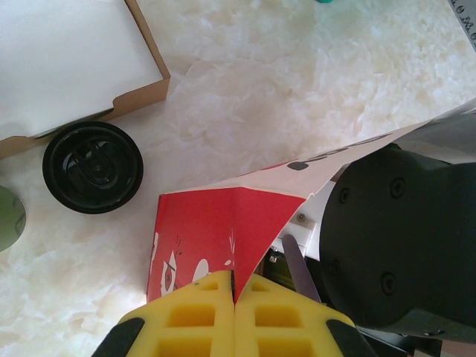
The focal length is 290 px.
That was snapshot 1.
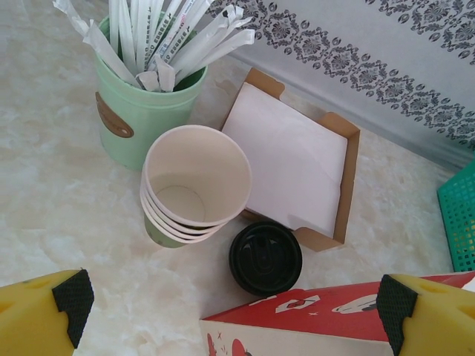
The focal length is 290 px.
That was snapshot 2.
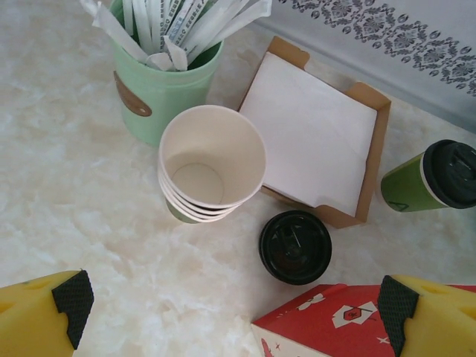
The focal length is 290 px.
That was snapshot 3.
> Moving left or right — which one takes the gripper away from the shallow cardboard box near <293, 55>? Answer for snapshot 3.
left
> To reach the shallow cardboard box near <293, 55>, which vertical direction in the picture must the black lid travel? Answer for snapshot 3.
up
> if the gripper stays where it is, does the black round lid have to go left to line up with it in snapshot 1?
no
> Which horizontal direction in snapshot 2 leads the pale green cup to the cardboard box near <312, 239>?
right
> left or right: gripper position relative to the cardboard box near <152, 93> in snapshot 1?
right
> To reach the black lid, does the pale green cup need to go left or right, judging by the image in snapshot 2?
right
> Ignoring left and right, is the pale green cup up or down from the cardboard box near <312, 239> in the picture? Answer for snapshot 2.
up
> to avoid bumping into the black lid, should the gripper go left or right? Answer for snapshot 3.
left
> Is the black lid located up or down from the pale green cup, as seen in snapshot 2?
down
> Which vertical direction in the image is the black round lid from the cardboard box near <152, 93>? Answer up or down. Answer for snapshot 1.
down
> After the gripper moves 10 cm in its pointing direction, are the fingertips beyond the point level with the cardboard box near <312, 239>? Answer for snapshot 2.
no
